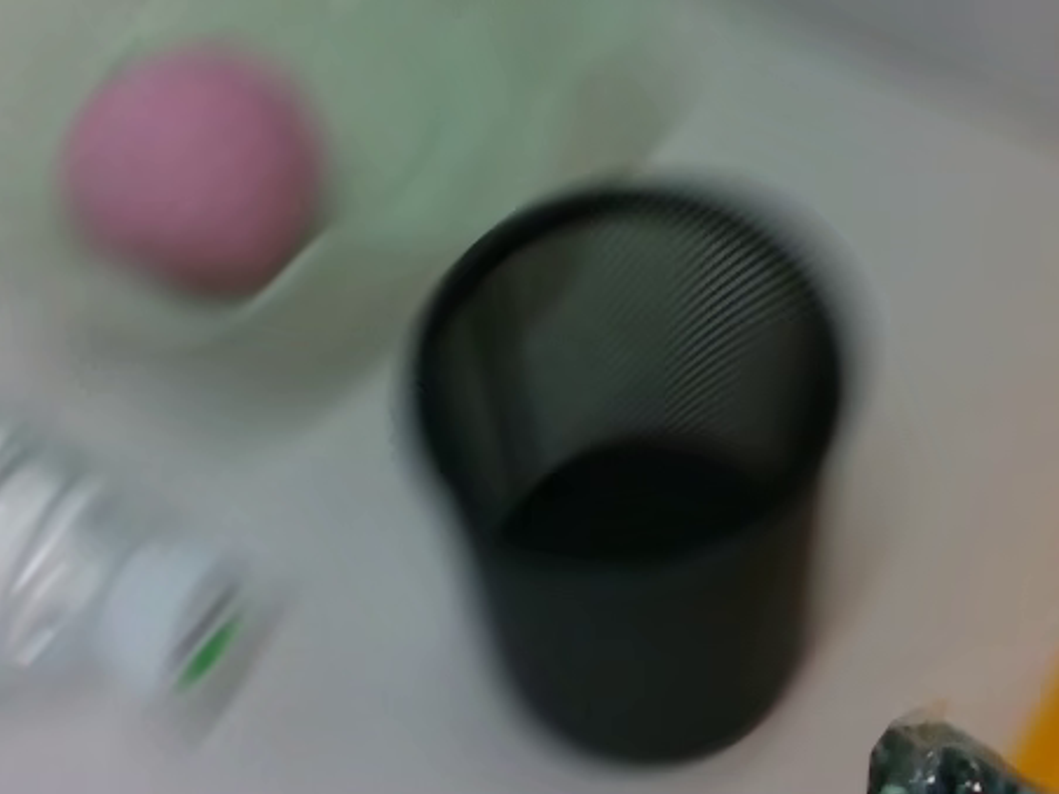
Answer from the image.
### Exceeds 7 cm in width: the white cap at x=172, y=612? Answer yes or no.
no

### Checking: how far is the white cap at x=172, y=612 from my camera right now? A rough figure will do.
12 in

